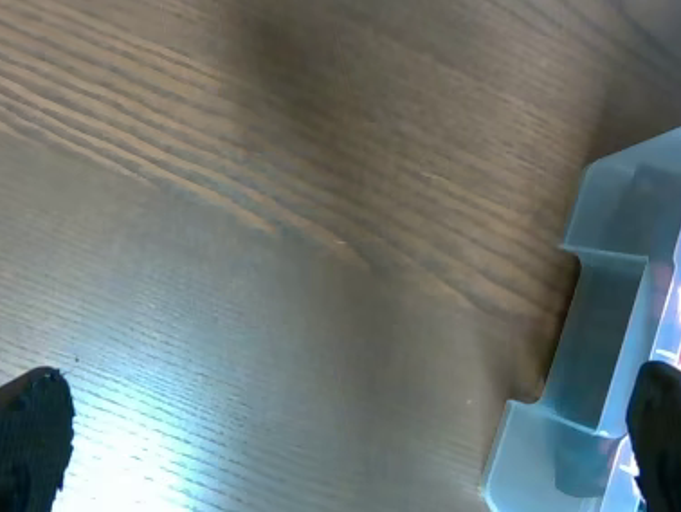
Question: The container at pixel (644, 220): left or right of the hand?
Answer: right

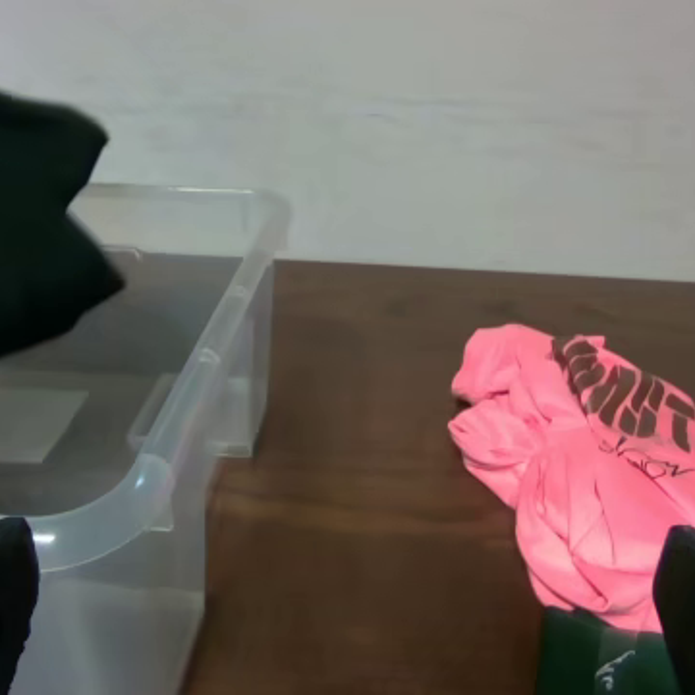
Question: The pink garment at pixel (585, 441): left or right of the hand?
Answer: right

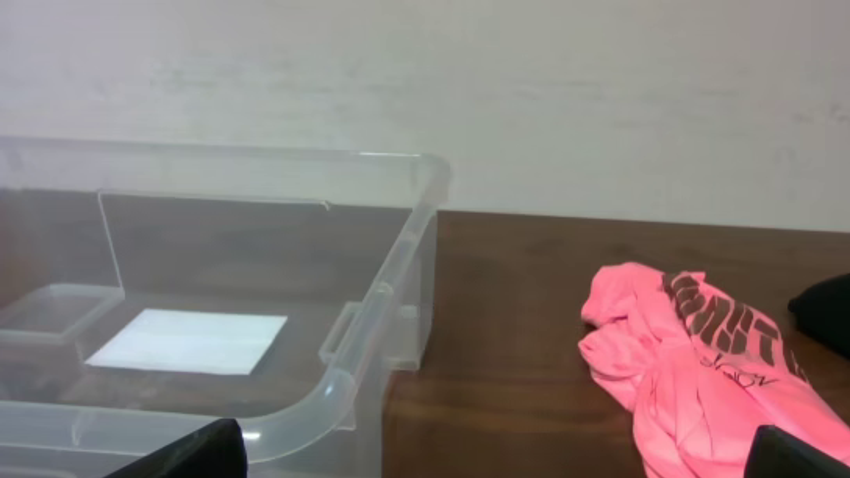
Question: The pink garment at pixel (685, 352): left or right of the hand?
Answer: right

